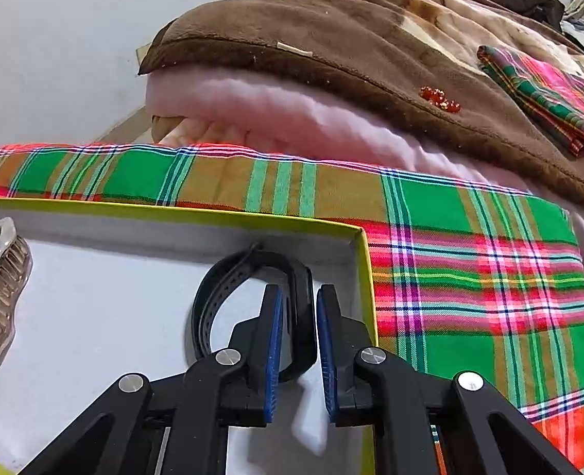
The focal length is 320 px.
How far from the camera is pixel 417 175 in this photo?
209 mm

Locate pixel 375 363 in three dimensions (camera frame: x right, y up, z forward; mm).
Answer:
(20, -31, 72)

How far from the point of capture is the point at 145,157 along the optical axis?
206mm

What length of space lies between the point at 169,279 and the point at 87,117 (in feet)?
3.16

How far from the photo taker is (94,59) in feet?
2.35

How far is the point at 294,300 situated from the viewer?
13.6 centimetres

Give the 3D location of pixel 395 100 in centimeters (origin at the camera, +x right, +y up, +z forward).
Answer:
(10.4, 13.6, 28.5)

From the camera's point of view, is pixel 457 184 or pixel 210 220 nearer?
pixel 210 220

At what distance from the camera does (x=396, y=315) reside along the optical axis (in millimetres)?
149

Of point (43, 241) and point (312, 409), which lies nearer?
point (312, 409)

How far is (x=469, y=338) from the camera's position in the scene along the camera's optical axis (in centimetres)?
14.0

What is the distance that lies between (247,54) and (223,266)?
0.25 m

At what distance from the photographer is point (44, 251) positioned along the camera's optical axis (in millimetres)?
164

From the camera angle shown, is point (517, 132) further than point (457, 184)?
Yes

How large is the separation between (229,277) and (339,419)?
97 millimetres

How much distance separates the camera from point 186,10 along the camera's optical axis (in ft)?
3.02

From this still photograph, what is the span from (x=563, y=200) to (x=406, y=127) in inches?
8.33

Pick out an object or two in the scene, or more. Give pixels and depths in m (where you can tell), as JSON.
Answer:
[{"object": "folded plaid cloth", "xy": [561, 102]}, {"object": "brown blanket", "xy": [350, 40], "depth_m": 0.329}, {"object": "black band", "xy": [247, 266]}, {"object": "box", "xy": [175, 212], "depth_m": 0.147}]
